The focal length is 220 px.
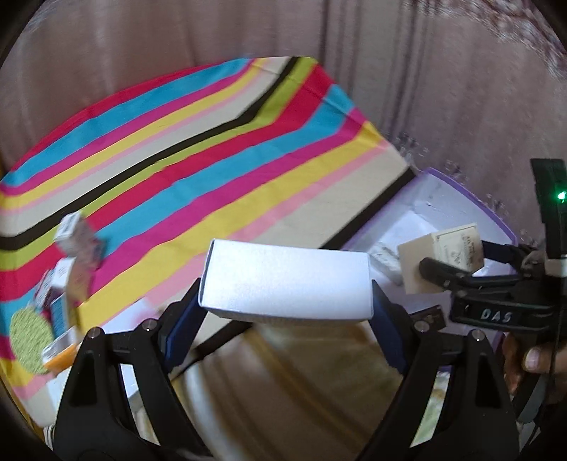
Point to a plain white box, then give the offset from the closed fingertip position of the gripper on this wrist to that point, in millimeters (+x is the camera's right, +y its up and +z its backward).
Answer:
(284,280), offset (-1, 9, 34)

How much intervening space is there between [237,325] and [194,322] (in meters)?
0.094

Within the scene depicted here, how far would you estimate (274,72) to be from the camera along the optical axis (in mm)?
419

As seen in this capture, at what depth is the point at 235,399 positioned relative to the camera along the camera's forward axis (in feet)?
0.375

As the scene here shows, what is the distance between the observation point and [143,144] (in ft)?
1.242

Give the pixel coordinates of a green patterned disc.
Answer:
[30,335]

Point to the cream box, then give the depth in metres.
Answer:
[439, 255], 0.151 metres

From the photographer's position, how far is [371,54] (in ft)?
1.753

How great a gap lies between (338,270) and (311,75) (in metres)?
0.437

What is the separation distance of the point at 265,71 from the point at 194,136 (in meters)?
0.233

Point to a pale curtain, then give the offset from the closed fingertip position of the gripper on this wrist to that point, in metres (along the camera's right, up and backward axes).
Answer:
[425,71], offset (0.500, 0.582, -0.386)

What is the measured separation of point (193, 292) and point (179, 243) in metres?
0.157

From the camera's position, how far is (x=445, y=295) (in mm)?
255

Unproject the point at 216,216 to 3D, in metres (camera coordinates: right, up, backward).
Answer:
(-0.085, 0.009, -0.257)

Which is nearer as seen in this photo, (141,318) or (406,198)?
(141,318)

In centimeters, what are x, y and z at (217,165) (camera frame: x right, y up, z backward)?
(-11.2, 9.4, -33.2)

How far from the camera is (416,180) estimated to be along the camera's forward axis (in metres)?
0.321

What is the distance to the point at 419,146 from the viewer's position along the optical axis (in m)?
0.732

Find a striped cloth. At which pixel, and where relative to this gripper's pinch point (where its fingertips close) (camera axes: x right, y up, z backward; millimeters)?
[213, 149], offset (-134, 172, -240)

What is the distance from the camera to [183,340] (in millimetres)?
74

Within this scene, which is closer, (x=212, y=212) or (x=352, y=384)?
(x=352, y=384)

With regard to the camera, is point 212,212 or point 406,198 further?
point 406,198
